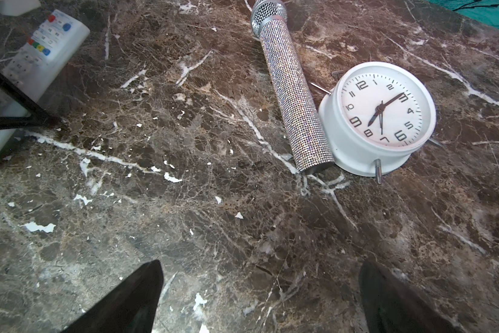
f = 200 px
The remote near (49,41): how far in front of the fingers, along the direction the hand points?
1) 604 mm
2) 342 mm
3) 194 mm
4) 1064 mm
3
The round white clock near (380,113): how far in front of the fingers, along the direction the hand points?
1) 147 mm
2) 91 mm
1
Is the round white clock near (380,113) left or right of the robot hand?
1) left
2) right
2
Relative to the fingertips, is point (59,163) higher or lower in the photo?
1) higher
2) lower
1
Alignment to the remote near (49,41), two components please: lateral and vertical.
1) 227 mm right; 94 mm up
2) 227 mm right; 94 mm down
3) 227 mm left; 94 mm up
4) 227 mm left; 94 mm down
3
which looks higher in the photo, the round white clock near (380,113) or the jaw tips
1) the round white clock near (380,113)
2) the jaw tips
1
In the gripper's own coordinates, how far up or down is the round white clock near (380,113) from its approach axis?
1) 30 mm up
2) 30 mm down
1
